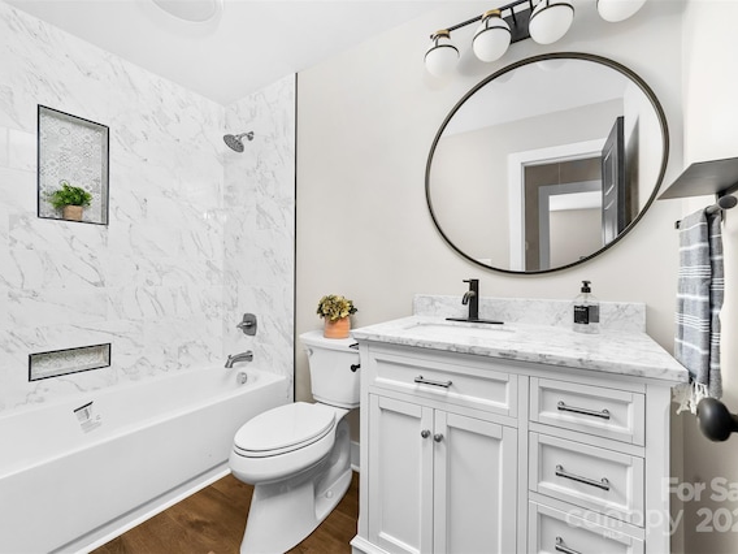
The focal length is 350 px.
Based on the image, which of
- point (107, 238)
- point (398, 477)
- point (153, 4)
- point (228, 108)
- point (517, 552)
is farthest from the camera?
point (228, 108)

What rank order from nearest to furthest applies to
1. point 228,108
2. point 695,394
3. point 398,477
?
point 695,394 → point 398,477 → point 228,108

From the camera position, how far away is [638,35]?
131 centimetres

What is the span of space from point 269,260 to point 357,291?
0.79 m

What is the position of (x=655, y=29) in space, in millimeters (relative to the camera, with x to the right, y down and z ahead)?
(1082, -934, 1276)

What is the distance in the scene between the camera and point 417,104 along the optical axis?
6.00ft

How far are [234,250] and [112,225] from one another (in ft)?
2.48

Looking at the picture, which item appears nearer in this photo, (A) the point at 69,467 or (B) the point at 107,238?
(A) the point at 69,467

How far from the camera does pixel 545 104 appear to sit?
148 centimetres

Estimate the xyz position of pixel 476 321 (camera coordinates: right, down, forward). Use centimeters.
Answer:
(48, 20, 154)

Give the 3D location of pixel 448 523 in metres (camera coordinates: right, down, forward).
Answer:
(0.27, 0.83, 1.17)

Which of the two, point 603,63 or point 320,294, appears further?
point 320,294

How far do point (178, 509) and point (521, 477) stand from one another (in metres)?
1.67

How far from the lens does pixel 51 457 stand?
4.69 ft

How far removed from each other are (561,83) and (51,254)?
8.88 ft

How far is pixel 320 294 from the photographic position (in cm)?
220

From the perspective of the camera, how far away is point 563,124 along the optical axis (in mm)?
1451

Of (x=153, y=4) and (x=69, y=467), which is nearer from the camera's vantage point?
(x=69, y=467)

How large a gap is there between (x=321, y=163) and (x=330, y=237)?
47 cm

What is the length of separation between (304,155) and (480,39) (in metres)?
1.21

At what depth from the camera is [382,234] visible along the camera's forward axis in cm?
194

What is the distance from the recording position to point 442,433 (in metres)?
1.17

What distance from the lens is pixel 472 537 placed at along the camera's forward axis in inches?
44.2
